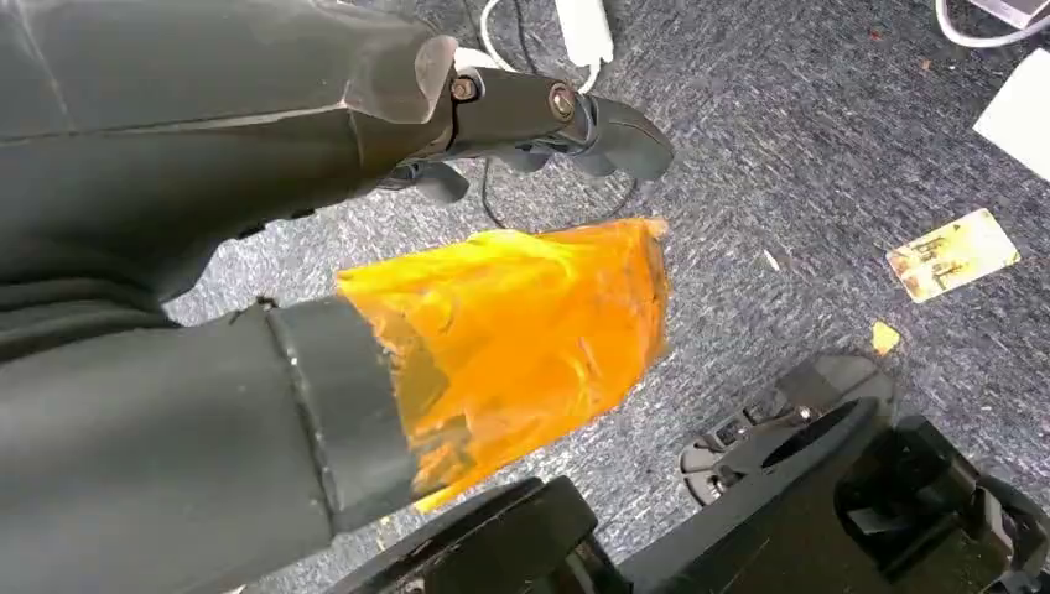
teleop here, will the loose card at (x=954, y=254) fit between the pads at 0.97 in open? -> No.
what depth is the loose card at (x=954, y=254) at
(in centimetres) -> About 48.6 cm.
